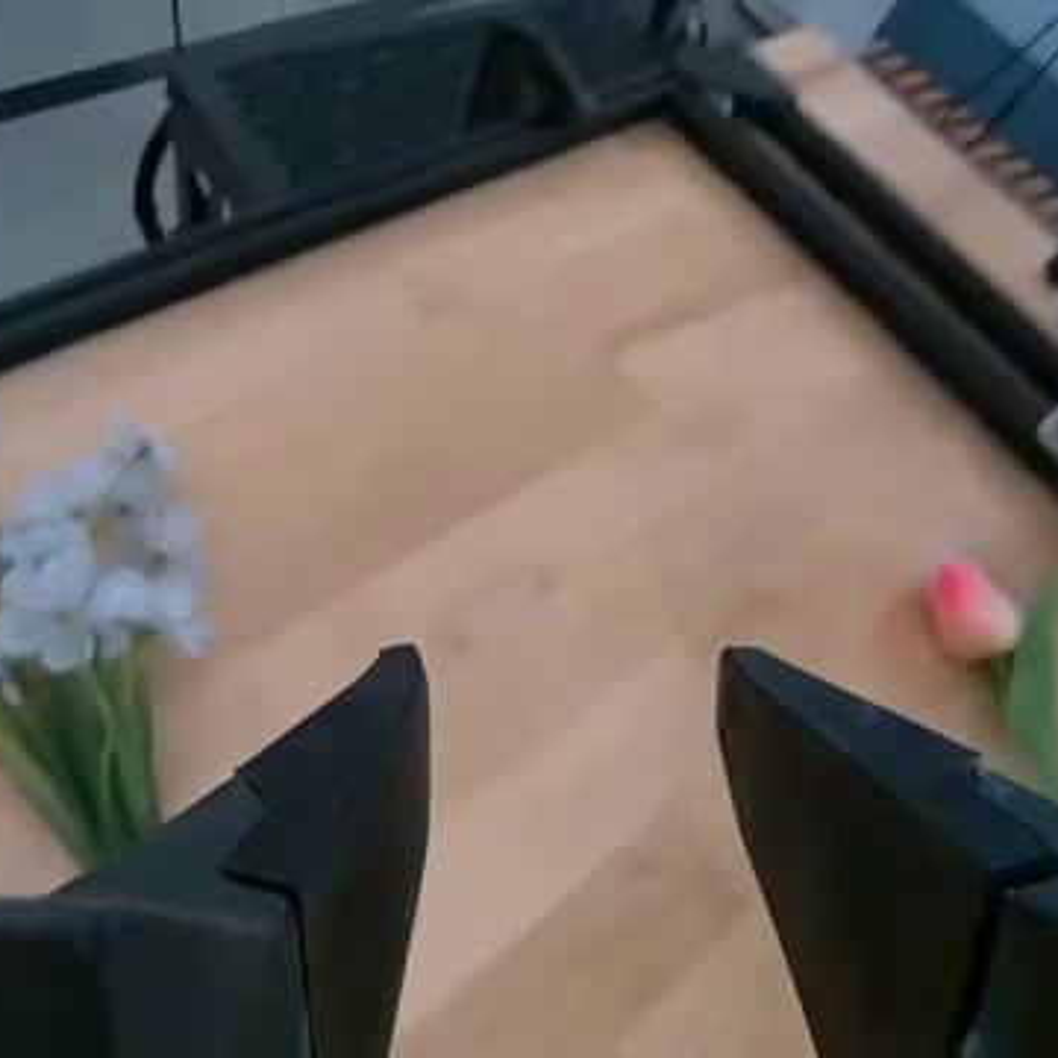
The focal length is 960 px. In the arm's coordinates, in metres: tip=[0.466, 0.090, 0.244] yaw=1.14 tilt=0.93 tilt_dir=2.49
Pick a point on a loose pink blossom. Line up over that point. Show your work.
Loose pink blossom: at (971, 612)
Where the gripper would land: (312, 974)
Offset right in the image ≈ 0.267 m
Offset up in the image ≈ 0.146 m
Image right, in the arm's axes = (cos(yaw), sin(yaw)) = (cos(1.14), sin(1.14)) = (0.418, 0.909)
Image up, in the arm's axes = (-sin(yaw), cos(yaw)) = (-0.909, 0.418)
Move = offset right * image right + offset up * image up = 0.267 * (0.418, 0.909) + 0.146 * (-0.909, 0.418) = (-0.021, 0.304) m
Goal = tip + move = (0.466, 0.090) + (-0.021, 0.304) = (0.445, 0.394) m
Length of the move = sqrt((-0.021)^2 + 0.304^2) = 0.305 m
Lined up to begin with (within 0.02 m)? 0.305 >= 0.02, so no
